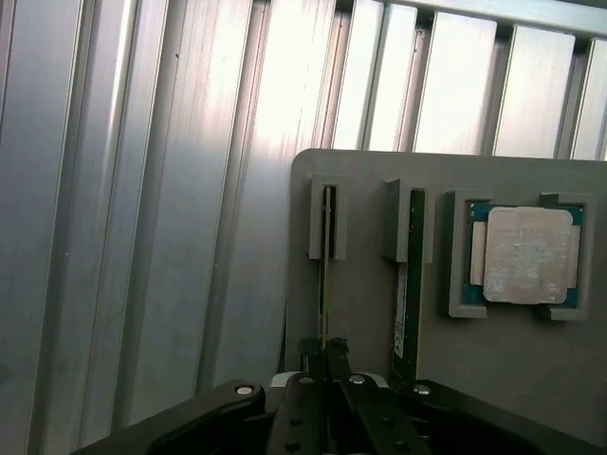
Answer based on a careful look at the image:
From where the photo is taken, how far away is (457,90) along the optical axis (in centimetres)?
18.3

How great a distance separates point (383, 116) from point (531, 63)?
7.9cm

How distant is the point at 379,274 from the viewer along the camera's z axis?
17.8 centimetres

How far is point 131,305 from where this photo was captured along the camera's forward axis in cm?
18.5

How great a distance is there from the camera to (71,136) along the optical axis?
181 mm

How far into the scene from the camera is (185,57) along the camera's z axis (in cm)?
18.1

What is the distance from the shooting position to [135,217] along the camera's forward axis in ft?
0.602

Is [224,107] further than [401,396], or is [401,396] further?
[224,107]

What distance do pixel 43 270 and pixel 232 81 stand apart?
132 millimetres

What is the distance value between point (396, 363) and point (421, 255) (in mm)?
55

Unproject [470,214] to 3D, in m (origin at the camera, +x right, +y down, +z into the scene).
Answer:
(0.075, -0.008, 0.166)

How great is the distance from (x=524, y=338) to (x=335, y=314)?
9.3cm

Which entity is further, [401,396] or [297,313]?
[297,313]

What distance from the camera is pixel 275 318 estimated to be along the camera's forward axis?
185 mm

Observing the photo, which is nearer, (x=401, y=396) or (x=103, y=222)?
(x=401, y=396)

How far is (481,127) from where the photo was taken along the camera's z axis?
0.183 m

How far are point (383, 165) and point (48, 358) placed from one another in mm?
191

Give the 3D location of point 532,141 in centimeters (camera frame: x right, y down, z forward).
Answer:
(11.4, -4.5, 18.4)

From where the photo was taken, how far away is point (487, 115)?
0.184 metres

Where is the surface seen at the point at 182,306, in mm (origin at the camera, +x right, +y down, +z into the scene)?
(-60, 37, 185)

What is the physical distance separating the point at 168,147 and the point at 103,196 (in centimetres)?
4.0
